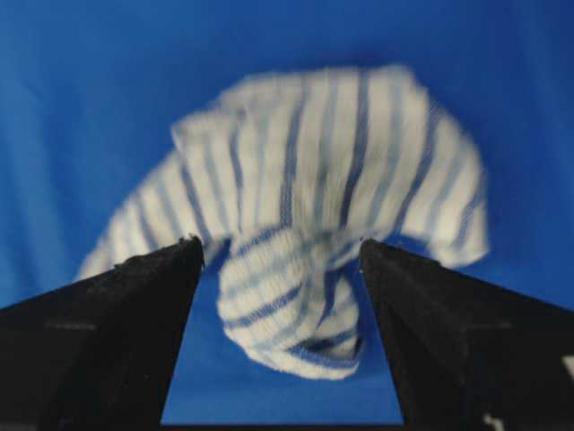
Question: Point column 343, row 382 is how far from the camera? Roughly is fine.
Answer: 0.29m.

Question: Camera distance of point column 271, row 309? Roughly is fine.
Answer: 0.25m.

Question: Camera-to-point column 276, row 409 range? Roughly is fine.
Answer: 0.29m.

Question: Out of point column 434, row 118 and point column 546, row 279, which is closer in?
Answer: Point column 434, row 118.

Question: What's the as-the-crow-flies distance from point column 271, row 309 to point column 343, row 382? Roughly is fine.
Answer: 0.07m.

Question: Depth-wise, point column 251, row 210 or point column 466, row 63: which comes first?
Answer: Point column 251, row 210.

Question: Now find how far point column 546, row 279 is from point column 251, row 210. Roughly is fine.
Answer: 0.16m.

